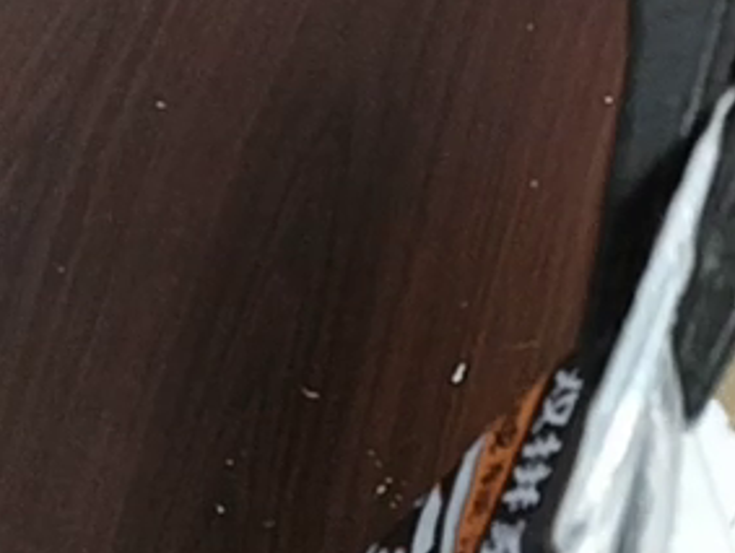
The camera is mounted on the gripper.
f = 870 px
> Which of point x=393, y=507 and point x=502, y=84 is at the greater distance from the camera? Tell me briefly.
Point x=502, y=84, I'd say.
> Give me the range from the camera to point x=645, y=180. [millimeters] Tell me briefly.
About 82 millimeters from the camera.
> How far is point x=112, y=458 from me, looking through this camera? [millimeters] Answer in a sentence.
It's about 407 millimeters away.
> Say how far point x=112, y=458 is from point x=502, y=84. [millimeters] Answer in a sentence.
They're about 269 millimeters apart.
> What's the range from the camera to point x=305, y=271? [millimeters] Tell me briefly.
Roughly 423 millimeters from the viewpoint.
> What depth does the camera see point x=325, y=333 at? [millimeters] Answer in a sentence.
Point x=325, y=333 sits about 408 millimeters away.
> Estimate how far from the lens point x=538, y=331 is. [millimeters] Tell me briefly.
386 millimeters or so.
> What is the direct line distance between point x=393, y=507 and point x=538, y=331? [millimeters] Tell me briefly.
Close to 102 millimeters.
